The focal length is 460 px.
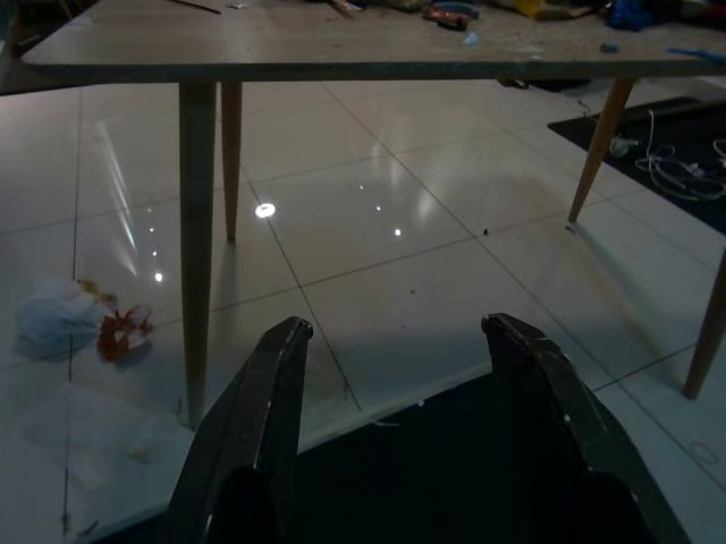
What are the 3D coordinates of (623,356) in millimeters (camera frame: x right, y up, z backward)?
(572, -192, -1031)

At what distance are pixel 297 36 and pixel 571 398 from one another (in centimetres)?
56.7

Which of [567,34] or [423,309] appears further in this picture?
[423,309]

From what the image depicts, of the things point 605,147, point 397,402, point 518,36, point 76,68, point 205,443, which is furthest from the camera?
point 605,147

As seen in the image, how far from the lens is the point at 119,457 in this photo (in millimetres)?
831

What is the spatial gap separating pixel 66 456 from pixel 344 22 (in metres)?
0.865

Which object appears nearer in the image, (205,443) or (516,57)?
(205,443)

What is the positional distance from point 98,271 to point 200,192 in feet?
2.466

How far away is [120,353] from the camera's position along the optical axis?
1000mm

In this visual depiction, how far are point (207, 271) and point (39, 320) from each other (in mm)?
586

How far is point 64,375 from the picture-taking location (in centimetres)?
95.7

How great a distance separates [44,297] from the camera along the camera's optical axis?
102.8cm

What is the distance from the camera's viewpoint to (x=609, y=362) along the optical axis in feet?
3.346

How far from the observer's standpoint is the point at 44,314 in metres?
1.014

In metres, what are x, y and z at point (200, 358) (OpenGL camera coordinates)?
(-0.285, -0.151, -0.792)

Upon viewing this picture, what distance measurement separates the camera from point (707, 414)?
0.934 meters

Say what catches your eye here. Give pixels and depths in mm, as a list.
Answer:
- trash (81, 319): 1040 mm

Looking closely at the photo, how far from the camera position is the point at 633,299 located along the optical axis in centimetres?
116.4
